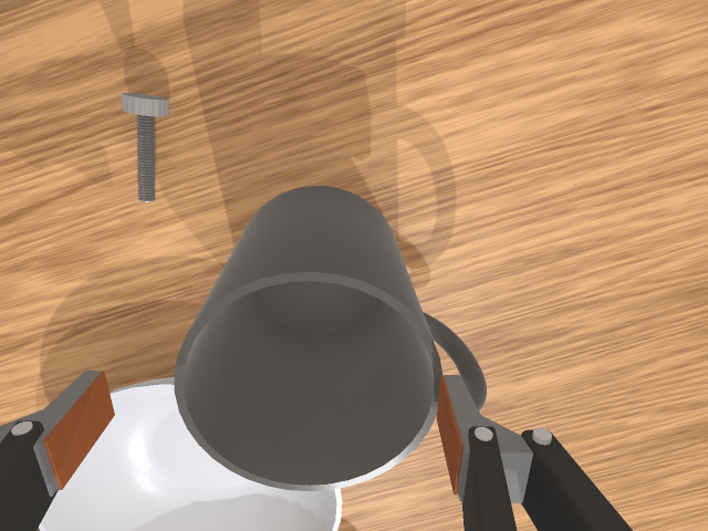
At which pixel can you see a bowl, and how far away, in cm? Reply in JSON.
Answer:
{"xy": [173, 480], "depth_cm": 30.2}

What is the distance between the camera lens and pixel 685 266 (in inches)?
10.30

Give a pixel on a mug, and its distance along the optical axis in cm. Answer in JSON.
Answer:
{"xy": [315, 350], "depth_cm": 24.7}

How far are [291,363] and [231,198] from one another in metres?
0.089

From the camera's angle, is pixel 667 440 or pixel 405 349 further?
pixel 667 440

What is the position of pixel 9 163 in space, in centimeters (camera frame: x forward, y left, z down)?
(22.4, 16.8, -5.0)

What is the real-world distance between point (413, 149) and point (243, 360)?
0.130 m

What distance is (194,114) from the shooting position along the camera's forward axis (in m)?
0.219

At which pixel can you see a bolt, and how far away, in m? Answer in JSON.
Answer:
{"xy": [146, 139], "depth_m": 0.211}

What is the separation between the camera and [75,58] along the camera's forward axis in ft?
0.681

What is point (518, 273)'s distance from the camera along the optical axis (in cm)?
25.9

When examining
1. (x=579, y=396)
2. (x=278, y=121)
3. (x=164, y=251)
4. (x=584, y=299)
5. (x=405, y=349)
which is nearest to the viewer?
(x=405, y=349)

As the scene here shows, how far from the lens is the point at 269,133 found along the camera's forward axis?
0.734 ft

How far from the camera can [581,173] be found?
0.781ft

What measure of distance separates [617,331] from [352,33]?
226mm

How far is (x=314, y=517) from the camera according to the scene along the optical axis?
28.2 cm

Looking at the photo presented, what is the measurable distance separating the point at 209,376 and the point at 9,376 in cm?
17.8

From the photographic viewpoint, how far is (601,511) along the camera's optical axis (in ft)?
0.324

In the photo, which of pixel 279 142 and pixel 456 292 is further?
pixel 456 292

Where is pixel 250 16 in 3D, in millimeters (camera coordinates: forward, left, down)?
(204, 46, -111)
